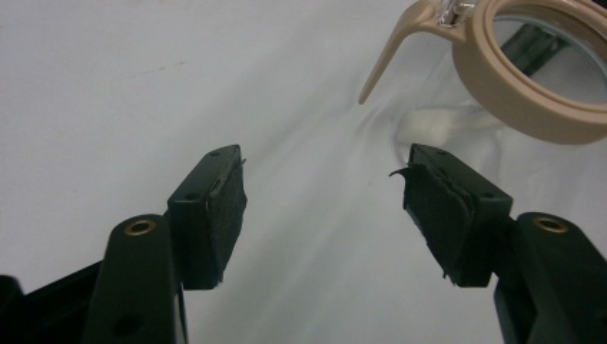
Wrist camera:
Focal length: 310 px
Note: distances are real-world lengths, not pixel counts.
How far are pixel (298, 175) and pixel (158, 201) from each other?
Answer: 3.3 in
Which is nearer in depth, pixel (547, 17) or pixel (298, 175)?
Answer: Pixel (547, 17)
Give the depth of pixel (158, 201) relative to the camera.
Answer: 6.9 in
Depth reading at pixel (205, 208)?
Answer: 2.9 in
